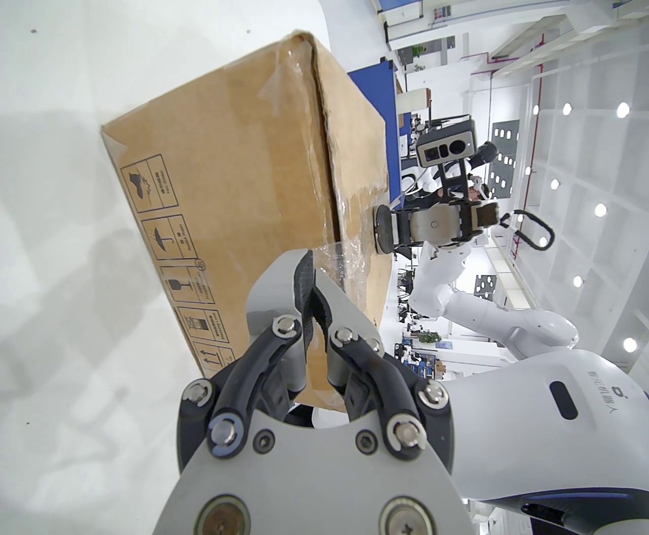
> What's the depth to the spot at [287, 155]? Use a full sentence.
Along the camera's viewing axis, the spot at [287, 155] is 0.12 metres out.
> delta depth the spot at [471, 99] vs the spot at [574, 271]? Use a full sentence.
How much farther the spot at [471, 99] is than the spot at [574, 271] from the camera: 1.17 metres.
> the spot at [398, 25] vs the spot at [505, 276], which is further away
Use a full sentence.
Of the spot at [398, 25] and the spot at [505, 276], the one with the larger depth is the spot at [505, 276].
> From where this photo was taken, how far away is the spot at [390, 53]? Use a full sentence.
The spot at [390, 53] has a depth from the camera of 5.33 metres.
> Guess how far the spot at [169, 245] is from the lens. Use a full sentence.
Relative to the camera, the spot at [169, 245] sits at a depth of 0.18 metres.
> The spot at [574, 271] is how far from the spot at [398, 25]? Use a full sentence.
The spot at [398, 25] and the spot at [574, 271] are 6.43 metres apart.
